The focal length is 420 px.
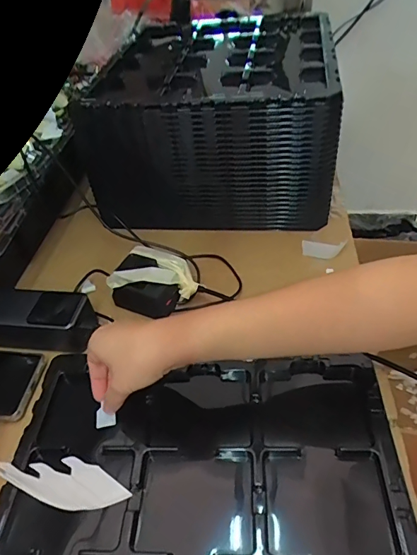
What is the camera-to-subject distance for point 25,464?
37.7 centimetres

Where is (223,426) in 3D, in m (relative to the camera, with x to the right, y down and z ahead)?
(0.017, 0.163, 0.461)

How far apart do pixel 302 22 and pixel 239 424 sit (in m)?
0.71

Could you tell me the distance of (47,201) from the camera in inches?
24.79

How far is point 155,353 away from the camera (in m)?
0.35

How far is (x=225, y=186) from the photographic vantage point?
1.915ft

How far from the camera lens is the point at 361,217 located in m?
1.67

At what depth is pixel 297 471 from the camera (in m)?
0.72

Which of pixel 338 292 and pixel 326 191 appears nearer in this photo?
pixel 338 292

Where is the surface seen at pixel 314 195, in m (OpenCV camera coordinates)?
(0.146, -0.112, 0.579)

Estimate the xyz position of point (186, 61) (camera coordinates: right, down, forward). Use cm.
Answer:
(-3.4, -32.5, 63.4)

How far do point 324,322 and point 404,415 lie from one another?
97.2 cm

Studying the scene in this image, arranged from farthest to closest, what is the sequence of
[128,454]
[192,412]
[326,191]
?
[326,191]
[192,412]
[128,454]

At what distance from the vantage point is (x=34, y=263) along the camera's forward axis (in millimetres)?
619

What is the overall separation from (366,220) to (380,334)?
1.42 m

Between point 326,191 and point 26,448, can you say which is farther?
point 326,191

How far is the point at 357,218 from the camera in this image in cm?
166.4

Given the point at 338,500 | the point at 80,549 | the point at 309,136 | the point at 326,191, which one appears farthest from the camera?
the point at 338,500

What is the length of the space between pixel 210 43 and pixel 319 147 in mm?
354

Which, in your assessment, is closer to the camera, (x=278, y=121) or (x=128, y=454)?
(x=128, y=454)

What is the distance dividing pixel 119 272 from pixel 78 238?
0.16 meters

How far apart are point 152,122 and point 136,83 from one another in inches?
4.67

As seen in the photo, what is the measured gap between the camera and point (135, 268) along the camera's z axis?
50.7 centimetres
